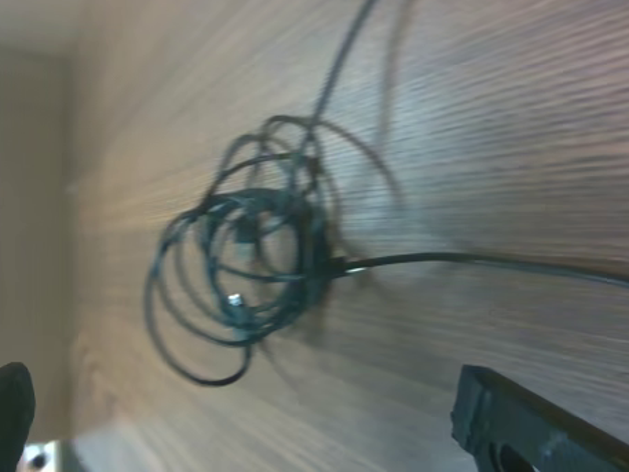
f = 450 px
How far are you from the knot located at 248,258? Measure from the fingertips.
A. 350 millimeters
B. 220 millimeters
B. 220 millimeters

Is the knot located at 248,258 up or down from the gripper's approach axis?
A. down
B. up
A. down

